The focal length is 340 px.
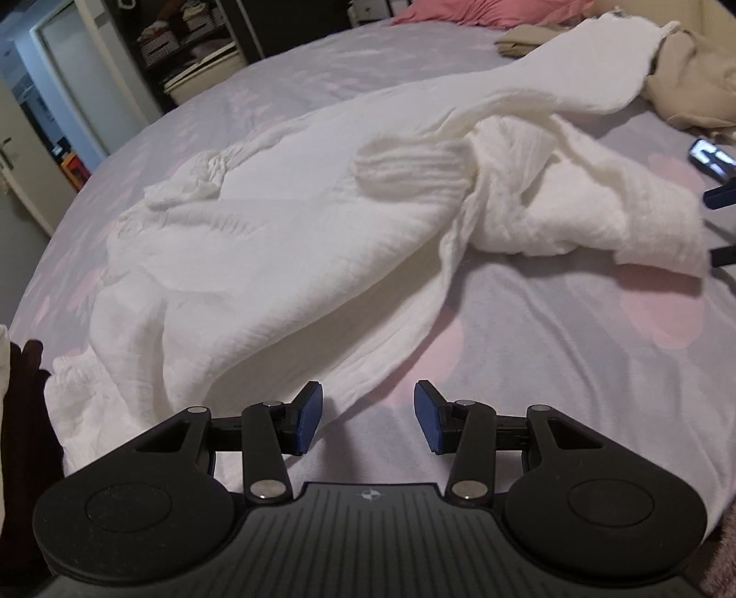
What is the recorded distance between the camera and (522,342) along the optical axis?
0.165 m

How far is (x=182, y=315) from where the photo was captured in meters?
0.159

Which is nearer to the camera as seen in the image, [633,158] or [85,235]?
[633,158]

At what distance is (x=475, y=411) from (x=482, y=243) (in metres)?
0.120

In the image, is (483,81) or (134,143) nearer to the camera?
(483,81)

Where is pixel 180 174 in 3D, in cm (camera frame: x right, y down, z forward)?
(-22.8, -15.7, 33.9)

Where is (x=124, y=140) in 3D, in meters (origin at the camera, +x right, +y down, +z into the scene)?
(-2.382, -1.603, 2.365)

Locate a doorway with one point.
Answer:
(69, 82)

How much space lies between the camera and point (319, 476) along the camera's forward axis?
0.149 meters

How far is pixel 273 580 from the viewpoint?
37 mm

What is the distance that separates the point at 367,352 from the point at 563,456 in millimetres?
122

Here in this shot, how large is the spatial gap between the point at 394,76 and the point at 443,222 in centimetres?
46.4

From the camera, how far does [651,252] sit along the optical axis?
0.141 metres

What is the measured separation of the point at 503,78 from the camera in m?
0.389

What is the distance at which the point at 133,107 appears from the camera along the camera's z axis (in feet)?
5.122

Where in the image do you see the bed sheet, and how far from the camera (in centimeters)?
(575, 368), 14.9 centimeters

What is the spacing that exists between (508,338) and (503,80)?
1.377 ft

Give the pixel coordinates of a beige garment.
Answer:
(690, 87)

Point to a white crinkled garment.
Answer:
(258, 247)

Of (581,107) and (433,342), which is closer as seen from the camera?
(433,342)

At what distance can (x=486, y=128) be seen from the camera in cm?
18.7
